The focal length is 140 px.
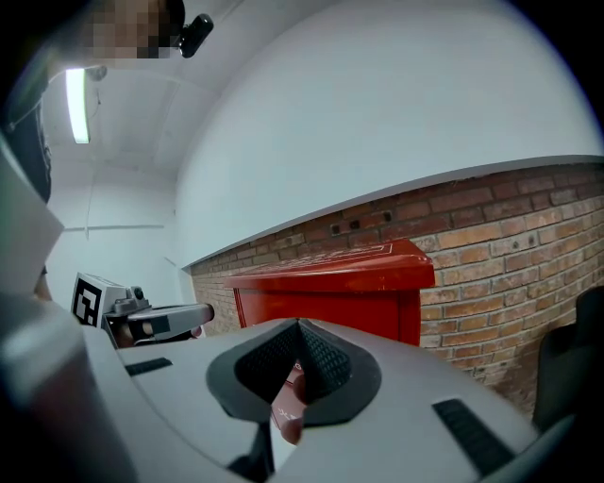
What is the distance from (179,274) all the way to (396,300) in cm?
258.9

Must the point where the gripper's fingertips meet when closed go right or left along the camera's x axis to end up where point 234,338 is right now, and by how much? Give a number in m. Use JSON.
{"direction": "left", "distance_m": 0.034}

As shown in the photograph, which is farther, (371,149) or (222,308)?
(222,308)

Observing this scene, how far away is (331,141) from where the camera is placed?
41.4cm

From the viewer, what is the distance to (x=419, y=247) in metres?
0.39

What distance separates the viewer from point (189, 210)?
4.447 feet

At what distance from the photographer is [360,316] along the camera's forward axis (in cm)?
13.4

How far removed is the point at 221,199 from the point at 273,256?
538mm

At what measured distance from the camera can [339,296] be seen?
14.7 cm

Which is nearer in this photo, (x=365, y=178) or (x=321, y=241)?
(x=365, y=178)

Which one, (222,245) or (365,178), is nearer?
(365,178)

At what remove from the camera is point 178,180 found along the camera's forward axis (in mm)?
1829

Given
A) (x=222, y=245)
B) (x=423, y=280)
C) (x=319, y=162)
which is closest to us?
(x=423, y=280)

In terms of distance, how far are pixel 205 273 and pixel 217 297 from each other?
14.35 inches

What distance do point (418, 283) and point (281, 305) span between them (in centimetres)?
17.2

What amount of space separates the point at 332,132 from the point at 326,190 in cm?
21.0

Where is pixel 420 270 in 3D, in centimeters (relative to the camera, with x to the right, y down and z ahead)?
(9.6, 2.2, 9.5)

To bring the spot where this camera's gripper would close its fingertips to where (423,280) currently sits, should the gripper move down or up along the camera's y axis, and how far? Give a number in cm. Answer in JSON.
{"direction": "up", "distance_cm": 2.2}

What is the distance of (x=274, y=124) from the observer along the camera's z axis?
0.57 metres

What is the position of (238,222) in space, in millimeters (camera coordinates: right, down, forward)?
(-350, -113, 739)

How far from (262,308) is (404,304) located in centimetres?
20.8

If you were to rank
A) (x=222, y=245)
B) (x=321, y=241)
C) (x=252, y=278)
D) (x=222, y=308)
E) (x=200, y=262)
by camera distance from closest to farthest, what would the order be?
(x=252, y=278)
(x=321, y=241)
(x=222, y=245)
(x=222, y=308)
(x=200, y=262)

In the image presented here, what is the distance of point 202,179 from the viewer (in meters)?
1.11

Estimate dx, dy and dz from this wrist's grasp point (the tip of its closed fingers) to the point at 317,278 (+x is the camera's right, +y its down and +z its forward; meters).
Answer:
(0.024, -0.013, 0.047)

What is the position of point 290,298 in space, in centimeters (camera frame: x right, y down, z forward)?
(-1.6, 7.6, 18.7)

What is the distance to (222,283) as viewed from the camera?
1174 mm

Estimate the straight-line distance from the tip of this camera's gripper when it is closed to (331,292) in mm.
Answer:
59
